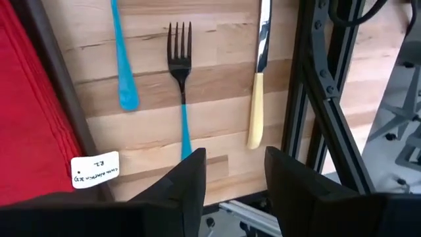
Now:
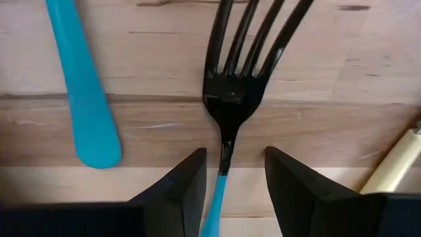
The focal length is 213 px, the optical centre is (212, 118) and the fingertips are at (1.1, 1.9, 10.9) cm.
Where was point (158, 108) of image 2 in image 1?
[152, 77]
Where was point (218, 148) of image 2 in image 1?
[179, 94]
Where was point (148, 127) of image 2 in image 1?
[149, 87]
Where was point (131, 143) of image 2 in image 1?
[142, 96]
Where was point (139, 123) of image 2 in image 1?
[145, 85]
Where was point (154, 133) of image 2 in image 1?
[151, 90]
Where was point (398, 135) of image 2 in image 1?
[253, 76]
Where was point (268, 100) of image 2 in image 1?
[193, 67]
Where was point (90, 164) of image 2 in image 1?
[125, 109]
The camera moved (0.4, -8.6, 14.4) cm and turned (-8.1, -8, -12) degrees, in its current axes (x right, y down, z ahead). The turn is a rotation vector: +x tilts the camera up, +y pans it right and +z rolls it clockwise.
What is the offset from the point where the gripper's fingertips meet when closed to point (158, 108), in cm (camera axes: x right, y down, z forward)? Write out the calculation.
Match in image 1: (152, 77)
Lens distortion: small
Without the rotation = (152, 77) rotated by (8.1, 8, 12) degrees = (194, 38)
Shift in y = 38 - 108 = -70 px
Pixels from centre = 38 - 118 = -80 px
Depth = (focal length · move down - pixels from centre · move ahead) / shift = (213 · (-8.6) - (-80) · 14.4) / (-70) = (-1831.8 - (-1152)) / (-70) = -679.8 / (-70) = 9.7 cm
Right of the camera = (x - centre x) · depth / focal length = (158 - 212) · 9.7 / 213 = -2.5 cm
Down from the camera = (y - centre y) · depth / focal length = (108 - 118) · 9.7 / 213 = -0.5 cm
Offset = (right, down, depth) - fingertips = (-2.5, -0.5, 9.7) - (1.1, 1.9, 10.9) = (-3.6, -2.4, -1.2) cm
Would closing now pinch that exact spot? no
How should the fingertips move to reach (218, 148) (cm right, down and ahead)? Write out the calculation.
Match in image 1: (179, 94)
Lens distortion: small
Without the rotation = (179, 94) rotated by (8.1, 8, 12) degrees = (217, 60)
Shift in y = 60 - 148 = -88 px
Pixels from centre = 60 - 118 = -58 px
Depth = (focal length · move down - pixels from centre · move ahead) / shift = (213 · (-8.6) - (-58) · 14.4) / (-88) = (-1831.8 - (-835.2)) / (-88) = -996.6 / (-88) = 11.3 cm
Right of the camera = (x - centre x) · depth / focal length = (218 - 212) · 11.3 / 213 = 0.3 cm
Down from the camera = (y - centre y) · depth / focal length = (148 - 118) · 11.3 / 213 = 1.6 cm
Offset = (right, down, depth) - fingertips = (0.3, 1.6, 11.3) - (1.1, 1.9, 10.9) = (-0.8, -0.3, 0.4) cm
Would closing now pinch that exact spot? yes
